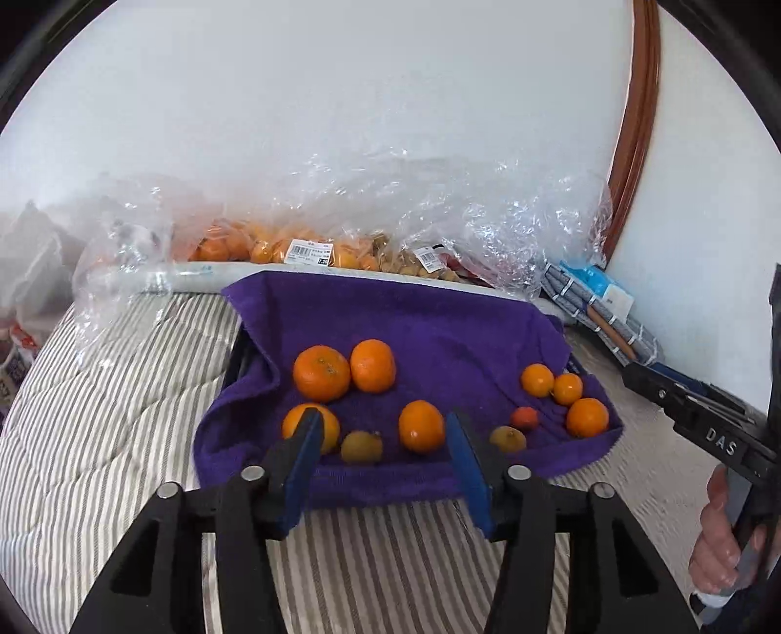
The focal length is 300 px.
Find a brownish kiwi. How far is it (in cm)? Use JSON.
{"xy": [361, 447], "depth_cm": 16.8}
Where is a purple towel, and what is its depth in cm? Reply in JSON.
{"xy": [430, 322], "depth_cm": 31.3}
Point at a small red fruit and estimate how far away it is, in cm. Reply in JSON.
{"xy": [525, 418], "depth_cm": 21.6}
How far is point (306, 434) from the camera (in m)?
0.098
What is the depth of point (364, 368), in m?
0.209
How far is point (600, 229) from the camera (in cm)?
29.2
